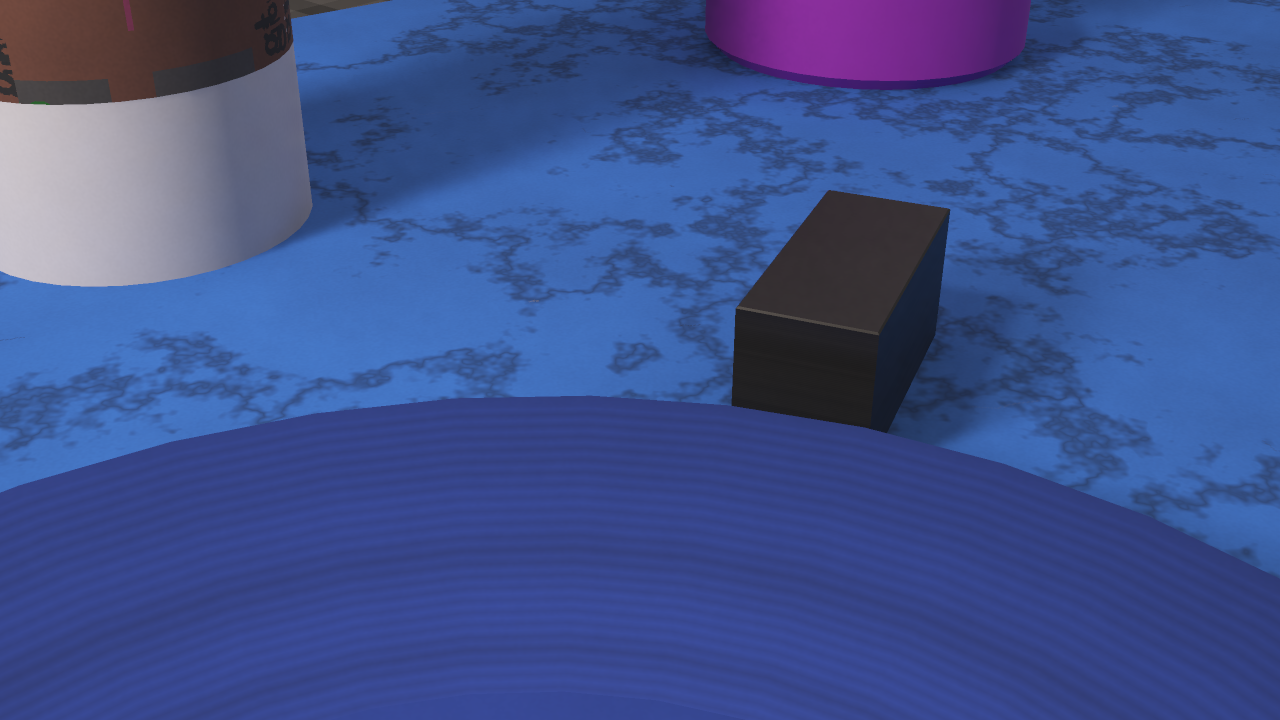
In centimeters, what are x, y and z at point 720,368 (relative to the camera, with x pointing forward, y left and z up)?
(26.8, -1.5, -0.2)

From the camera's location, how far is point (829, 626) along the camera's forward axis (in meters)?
0.188

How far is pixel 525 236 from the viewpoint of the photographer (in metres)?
0.321

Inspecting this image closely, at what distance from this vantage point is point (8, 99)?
0.914 ft

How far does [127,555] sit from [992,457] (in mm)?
140

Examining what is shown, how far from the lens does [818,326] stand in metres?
0.225

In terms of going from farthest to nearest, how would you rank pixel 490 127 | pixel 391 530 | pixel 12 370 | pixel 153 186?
pixel 490 127, pixel 153 186, pixel 12 370, pixel 391 530

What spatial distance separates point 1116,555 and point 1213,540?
0.040 meters

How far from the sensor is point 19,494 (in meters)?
0.199

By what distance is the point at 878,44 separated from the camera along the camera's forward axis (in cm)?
40.3

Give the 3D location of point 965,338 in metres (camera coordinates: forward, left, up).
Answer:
(0.279, -0.065, 0.004)

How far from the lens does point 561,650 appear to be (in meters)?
0.189

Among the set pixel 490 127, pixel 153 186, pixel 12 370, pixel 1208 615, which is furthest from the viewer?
pixel 490 127

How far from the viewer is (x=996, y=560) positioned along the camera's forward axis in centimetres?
19.3

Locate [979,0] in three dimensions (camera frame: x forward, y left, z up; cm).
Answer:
(40.3, -9.7, 10.3)

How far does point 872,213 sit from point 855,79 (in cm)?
15.6

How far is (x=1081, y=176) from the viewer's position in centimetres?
35.4

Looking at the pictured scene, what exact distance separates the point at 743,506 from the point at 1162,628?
0.193 feet

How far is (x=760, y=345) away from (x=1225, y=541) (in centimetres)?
7.9

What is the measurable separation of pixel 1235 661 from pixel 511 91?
0.938ft

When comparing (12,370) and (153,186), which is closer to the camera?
(12,370)

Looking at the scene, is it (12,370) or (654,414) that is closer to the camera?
(654,414)

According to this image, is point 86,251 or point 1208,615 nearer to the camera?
point 1208,615
